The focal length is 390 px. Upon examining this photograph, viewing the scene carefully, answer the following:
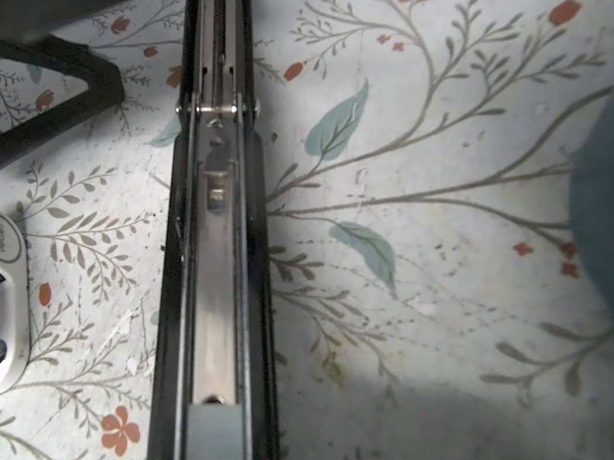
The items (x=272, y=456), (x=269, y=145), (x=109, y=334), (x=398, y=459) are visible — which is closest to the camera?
(x=272, y=456)

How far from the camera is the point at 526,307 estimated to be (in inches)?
4.58

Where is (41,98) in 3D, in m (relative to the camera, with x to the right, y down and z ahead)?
(-0.137, -0.065, 0.182)

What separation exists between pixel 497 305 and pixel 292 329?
2.14 inches

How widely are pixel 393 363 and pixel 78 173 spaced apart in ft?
0.474

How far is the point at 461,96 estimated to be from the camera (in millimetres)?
144

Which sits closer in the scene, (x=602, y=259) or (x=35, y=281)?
(x=602, y=259)

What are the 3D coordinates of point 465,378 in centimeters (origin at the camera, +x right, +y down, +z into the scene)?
(3.9, 3.6, 11.1)

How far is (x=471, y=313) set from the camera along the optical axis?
0.118m

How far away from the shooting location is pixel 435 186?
0.133 m

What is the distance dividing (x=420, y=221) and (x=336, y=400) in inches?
2.20

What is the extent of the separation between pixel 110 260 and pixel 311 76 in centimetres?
10.2

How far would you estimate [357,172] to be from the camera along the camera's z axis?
0.139 metres

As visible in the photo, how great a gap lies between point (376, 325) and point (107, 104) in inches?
5.56

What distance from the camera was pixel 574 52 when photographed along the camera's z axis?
0.473 ft

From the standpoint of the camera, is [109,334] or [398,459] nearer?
[398,459]

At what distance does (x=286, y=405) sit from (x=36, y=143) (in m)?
0.134

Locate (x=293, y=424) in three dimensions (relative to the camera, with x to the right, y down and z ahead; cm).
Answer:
(-0.4, 5.2, 11.0)

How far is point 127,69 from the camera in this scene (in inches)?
7.02

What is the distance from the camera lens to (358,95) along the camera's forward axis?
0.496 feet

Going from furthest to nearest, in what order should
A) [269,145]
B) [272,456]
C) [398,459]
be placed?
[269,145] > [398,459] > [272,456]

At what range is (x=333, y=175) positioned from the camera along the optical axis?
0.458ft

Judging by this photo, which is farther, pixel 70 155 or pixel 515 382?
pixel 70 155
